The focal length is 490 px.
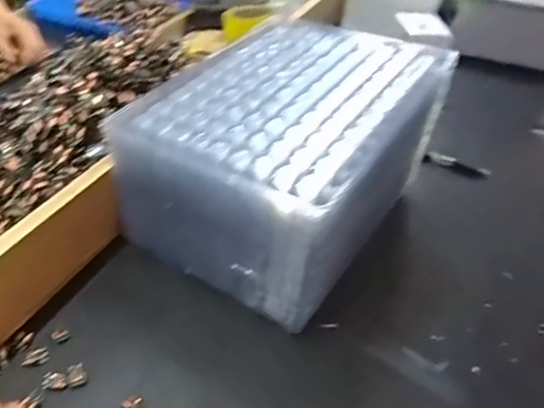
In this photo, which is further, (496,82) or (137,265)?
(496,82)

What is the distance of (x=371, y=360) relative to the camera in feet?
1.70

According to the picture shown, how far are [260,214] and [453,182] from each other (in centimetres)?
46.9

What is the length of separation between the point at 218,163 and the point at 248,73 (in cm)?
18.2

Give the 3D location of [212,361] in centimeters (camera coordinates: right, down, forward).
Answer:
(-6.0, 15.8, 47.8)

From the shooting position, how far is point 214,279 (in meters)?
0.52

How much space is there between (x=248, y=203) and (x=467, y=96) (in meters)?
0.86

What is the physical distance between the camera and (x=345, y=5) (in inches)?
50.72

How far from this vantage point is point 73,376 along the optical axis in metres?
0.43

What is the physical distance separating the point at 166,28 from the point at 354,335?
0.85 metres

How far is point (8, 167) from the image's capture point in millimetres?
561

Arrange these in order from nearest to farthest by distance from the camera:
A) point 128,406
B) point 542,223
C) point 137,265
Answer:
1. point 128,406
2. point 137,265
3. point 542,223

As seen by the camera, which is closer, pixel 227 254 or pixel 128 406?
pixel 128 406

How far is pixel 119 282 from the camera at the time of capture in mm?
539

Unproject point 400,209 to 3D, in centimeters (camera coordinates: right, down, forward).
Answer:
(16.2, 1.0, 67.5)

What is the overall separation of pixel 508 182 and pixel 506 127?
16.14 inches

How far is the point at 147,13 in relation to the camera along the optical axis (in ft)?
3.69

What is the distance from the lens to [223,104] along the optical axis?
1.760 feet

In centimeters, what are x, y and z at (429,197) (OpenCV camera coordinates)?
(24.0, -0.7, 81.8)

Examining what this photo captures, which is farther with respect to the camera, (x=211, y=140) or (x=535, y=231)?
(x=535, y=231)

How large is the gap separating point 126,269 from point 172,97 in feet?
0.66

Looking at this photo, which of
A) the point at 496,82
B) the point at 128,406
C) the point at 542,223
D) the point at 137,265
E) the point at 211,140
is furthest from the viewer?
the point at 496,82

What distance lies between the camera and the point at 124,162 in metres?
0.50
